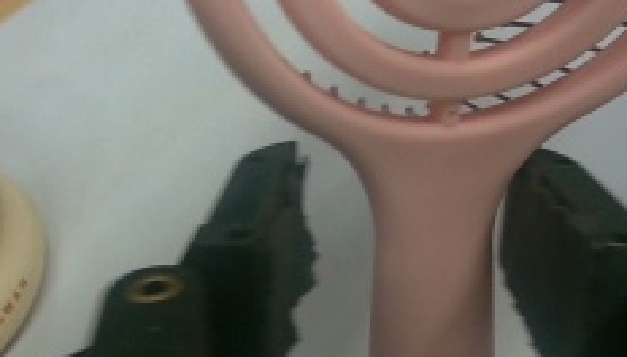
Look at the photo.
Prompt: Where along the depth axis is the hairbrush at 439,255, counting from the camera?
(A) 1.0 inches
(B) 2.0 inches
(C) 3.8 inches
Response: C

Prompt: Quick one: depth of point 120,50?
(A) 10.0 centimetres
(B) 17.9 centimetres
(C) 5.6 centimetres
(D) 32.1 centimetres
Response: D

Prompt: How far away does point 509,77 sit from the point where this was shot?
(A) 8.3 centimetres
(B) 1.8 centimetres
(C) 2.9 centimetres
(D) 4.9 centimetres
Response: A

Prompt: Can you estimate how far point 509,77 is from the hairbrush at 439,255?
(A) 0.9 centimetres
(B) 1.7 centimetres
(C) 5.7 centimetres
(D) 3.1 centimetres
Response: D

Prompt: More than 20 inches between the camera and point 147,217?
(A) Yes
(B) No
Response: B

